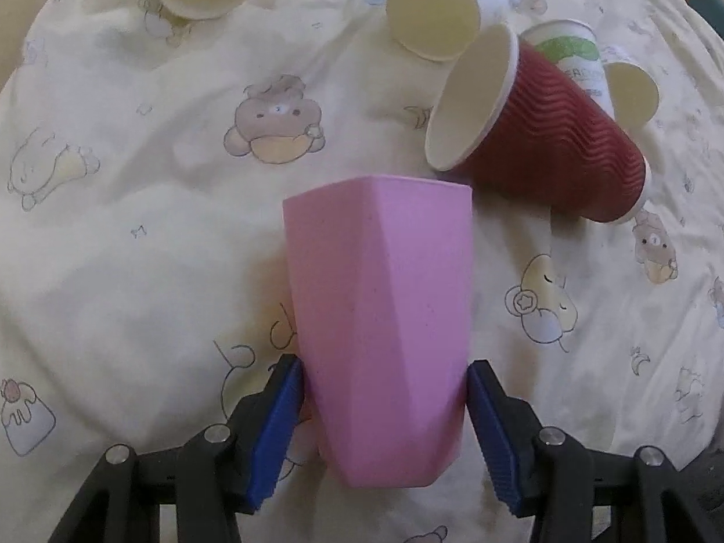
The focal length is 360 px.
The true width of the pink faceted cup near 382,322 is 0.054 meters.
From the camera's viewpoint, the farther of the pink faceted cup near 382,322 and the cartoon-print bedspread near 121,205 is the cartoon-print bedspread.
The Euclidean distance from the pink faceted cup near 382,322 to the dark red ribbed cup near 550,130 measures 0.117 meters.
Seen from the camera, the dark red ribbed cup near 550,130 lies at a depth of 0.140 meters.
